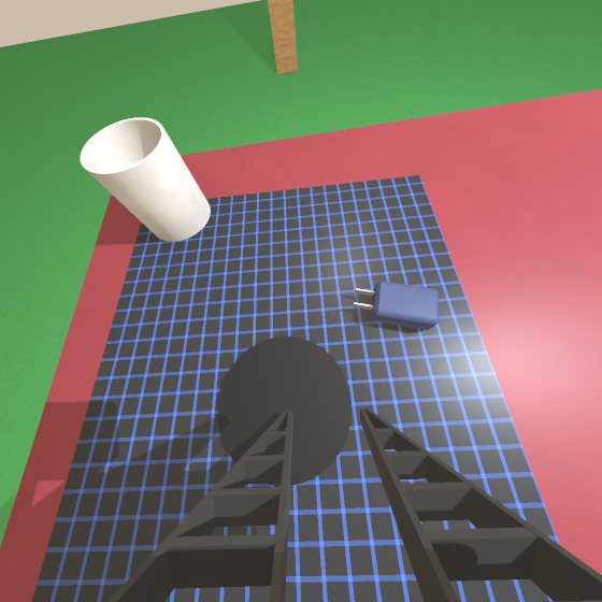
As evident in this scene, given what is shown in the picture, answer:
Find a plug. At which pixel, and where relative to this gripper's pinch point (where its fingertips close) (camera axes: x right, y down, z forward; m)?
(402, 304), offset (0.065, -0.052, 0.060)

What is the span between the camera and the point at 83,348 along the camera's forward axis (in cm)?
19.6

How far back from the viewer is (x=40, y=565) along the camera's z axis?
0.14m

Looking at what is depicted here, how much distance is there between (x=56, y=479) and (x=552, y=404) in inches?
14.05

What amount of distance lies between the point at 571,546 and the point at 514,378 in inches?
3.57

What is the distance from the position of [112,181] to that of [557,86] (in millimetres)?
2898

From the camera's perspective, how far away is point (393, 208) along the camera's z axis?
0.744 ft

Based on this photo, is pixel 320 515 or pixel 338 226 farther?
pixel 338 226

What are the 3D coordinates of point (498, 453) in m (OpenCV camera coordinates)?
(0.129, 0.100, 0.143)

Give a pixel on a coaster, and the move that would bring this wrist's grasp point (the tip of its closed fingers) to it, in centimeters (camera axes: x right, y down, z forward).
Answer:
(280, 388), offset (-2.8, 1.1, 6.0)

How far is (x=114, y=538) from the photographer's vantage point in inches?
5.61

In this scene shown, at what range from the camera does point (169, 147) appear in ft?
0.58

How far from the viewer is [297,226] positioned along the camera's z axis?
0.23 m

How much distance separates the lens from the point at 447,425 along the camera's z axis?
0.15 meters

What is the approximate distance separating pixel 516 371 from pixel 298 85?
2.60 m

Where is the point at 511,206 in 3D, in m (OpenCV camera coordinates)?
(0.209, -0.093, 0.217)

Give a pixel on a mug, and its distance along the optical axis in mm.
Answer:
(149,180), 174 mm

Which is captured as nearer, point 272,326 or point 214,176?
point 272,326

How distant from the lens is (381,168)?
25.2 cm
